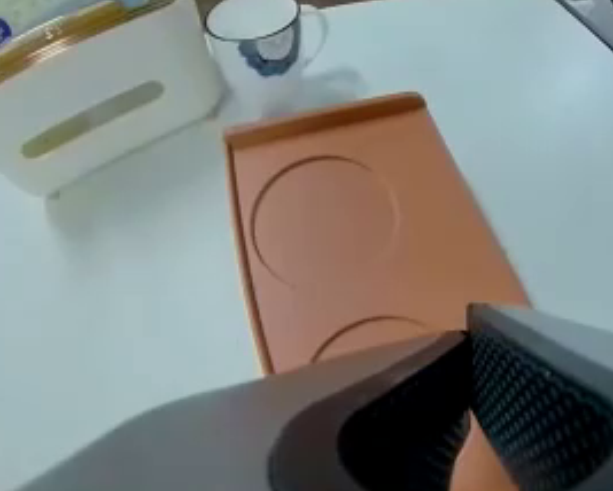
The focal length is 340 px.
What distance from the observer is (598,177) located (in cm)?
25.4

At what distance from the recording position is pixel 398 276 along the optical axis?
0.620ft

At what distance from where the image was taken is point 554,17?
345mm

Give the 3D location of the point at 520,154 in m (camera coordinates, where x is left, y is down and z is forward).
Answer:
(-0.199, -0.081, 0.278)

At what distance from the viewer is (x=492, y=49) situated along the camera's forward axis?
33.3cm

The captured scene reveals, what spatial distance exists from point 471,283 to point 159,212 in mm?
253

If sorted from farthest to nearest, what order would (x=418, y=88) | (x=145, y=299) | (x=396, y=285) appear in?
(x=418, y=88)
(x=145, y=299)
(x=396, y=285)

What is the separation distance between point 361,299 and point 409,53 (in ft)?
0.98

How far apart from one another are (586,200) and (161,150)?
1.324 feet

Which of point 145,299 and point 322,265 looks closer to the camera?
point 322,265

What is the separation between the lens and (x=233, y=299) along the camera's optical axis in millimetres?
276

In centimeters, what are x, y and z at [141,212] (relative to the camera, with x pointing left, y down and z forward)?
(14.2, -2.3, 31.3)

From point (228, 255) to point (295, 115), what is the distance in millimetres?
122

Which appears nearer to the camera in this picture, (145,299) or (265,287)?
(265,287)

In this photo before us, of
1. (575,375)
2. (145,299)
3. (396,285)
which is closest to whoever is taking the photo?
(575,375)

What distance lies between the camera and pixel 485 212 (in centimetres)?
26.5

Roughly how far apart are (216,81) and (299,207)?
0.541 ft

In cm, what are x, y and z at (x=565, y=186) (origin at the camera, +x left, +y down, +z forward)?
(-23.6, -4.4, 25.8)

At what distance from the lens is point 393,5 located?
379 millimetres

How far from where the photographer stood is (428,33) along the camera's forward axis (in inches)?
13.89

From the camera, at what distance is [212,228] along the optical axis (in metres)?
0.30

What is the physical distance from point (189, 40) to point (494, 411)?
11.43 inches
